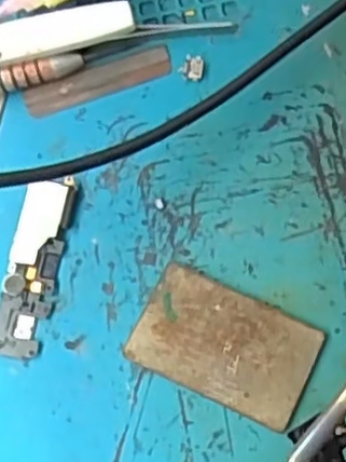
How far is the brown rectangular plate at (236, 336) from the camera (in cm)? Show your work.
Edge pixels: (145, 306), (306, 384)
True size ~ 6.1 cm
Size in the image = sqrt((306 - 145)**2 + (384 - 306)**2) = 179 px
Focal length ~ 720 px
Distance = focal length * true size / size in the image = 720 * 6.1 / 179 = 24.5 cm
